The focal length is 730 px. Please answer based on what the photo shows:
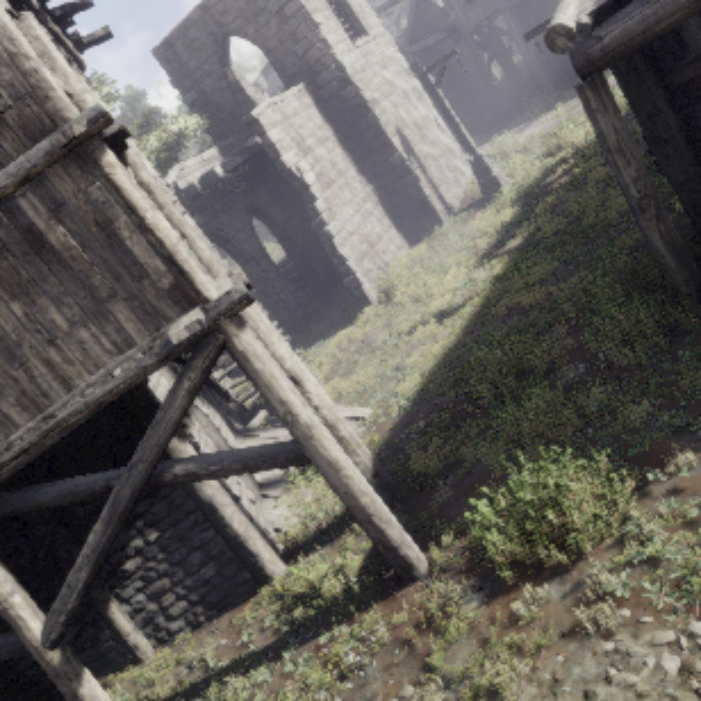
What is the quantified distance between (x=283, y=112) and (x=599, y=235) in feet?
34.7

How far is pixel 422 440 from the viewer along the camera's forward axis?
13528 mm

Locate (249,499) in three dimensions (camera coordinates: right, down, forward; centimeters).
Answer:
(-198, 275, 1354)

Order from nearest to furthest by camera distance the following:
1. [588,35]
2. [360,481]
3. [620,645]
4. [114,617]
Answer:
[620,645] → [360,481] → [588,35] → [114,617]

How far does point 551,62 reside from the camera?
3973cm

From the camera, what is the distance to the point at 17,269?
28.7 feet

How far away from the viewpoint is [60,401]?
905cm

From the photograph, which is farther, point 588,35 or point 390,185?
point 390,185

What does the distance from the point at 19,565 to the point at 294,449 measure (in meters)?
5.49

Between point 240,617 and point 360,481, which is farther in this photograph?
point 240,617

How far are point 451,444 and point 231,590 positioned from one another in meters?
4.48

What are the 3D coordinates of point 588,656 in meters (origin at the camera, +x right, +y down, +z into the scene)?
(2.19, 2.92, 7.56)

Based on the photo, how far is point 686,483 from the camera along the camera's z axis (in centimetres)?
899

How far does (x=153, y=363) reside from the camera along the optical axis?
9.16 m

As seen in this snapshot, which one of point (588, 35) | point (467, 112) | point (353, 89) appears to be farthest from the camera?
point (467, 112)

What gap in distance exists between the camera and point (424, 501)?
11794mm

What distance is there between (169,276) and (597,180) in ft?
53.2

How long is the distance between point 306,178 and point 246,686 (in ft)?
51.8

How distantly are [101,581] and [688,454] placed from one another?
28.8 feet

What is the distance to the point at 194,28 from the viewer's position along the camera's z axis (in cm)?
2570

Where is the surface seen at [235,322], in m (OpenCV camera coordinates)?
(-1.55, -0.39, 9.35)

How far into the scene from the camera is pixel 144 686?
37.0 feet

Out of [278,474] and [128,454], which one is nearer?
[128,454]
